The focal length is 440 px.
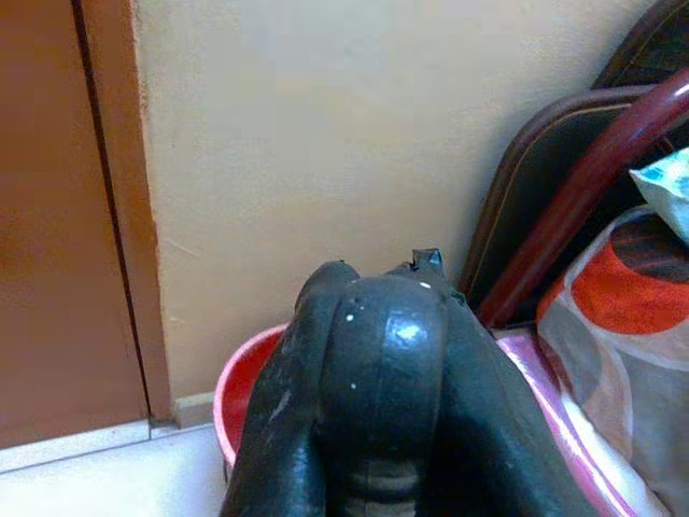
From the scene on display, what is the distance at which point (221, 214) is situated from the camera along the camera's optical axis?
51.5 cm

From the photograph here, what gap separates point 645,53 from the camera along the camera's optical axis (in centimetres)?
50.5

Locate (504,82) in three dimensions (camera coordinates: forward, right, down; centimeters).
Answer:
(50.5, 18.2, -19.7)

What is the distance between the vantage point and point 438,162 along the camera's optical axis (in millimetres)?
554

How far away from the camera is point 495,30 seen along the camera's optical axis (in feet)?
1.51

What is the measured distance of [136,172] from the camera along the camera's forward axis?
0.45 metres

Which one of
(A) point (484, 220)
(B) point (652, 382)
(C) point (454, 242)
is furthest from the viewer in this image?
(C) point (454, 242)

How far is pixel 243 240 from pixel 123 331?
0.23 meters

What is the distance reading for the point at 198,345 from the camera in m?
0.67

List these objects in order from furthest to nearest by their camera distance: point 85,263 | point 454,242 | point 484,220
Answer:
1. point 454,242
2. point 484,220
3. point 85,263

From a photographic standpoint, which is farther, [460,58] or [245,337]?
[245,337]

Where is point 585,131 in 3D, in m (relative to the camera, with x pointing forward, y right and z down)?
(0.514, 0.281, -0.142)

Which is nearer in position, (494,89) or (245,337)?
(494,89)

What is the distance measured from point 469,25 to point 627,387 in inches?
16.77

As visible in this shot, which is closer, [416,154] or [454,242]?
[416,154]

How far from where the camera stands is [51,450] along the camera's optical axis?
72.1 cm

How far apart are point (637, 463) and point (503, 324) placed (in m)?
0.22

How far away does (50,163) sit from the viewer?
1.388ft

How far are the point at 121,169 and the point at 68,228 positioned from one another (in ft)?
0.34

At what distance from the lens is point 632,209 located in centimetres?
49.6

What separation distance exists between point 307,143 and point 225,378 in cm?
30.8

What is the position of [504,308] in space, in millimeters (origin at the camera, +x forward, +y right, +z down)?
(618, 223, 79)

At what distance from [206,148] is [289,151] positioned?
8.8cm
